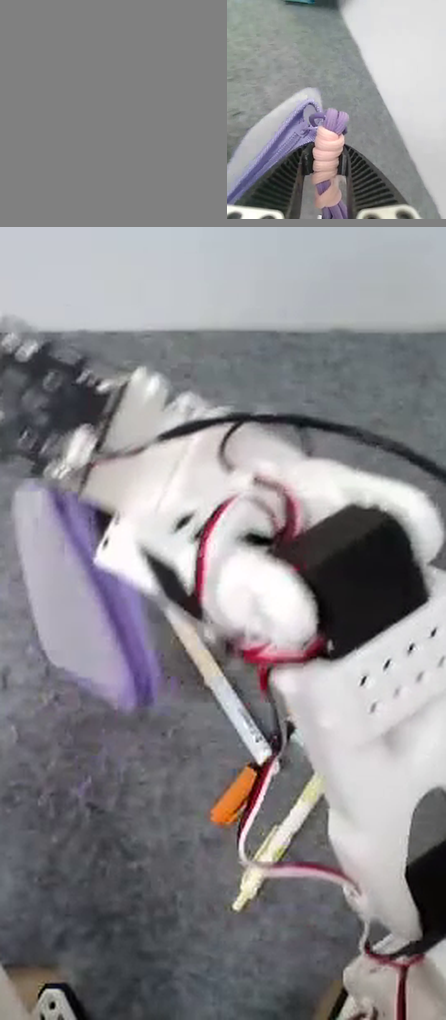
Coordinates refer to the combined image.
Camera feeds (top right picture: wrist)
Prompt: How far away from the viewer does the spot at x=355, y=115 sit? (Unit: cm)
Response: 44.6

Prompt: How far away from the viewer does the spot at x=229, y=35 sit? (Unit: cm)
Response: 36.7

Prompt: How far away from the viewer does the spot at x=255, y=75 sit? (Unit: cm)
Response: 36.7

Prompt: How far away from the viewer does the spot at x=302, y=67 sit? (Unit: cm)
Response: 42.0

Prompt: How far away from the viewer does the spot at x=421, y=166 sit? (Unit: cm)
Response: 47.6

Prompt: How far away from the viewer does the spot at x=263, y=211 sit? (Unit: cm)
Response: 7.1

